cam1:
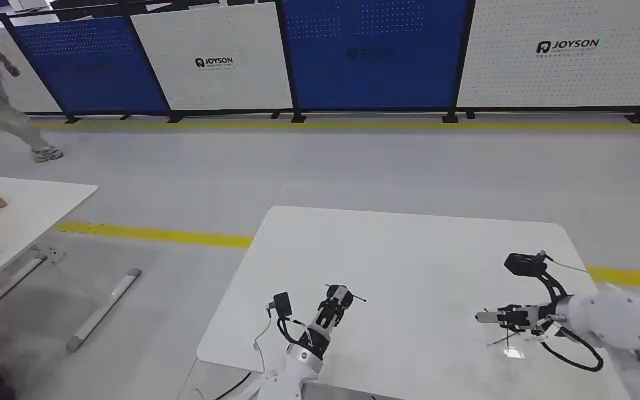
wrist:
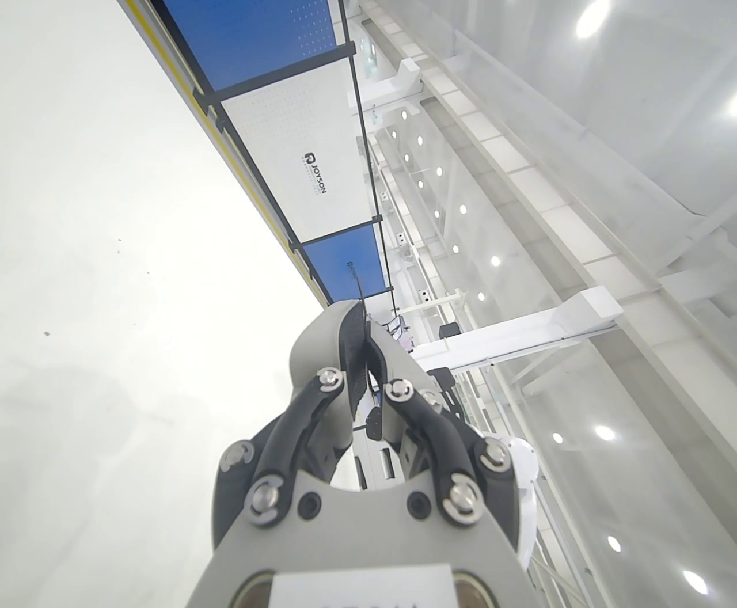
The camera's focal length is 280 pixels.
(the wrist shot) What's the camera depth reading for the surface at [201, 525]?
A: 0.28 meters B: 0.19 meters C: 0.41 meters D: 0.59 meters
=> B
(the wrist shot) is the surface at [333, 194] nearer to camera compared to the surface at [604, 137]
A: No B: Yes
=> B
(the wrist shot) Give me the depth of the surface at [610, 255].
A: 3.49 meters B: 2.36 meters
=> A
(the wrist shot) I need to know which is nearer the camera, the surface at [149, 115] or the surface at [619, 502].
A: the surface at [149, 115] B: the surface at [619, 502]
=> A
